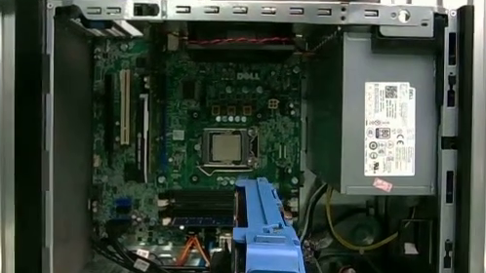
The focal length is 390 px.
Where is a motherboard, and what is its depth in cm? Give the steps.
Pixel: (185, 125)
Opposite edges: (94, 137), (302, 141)
Size in the image = sqrt((302 - 94)^2 + (141 - 137)^2) = 208 px
Physical size: about 24.3 cm
Depth = focal length * physical size / size in the image = 390 * 24.3 / 208 = 45.6 cm
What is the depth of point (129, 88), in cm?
43.9
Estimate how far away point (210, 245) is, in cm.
43.3
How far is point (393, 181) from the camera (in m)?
0.318
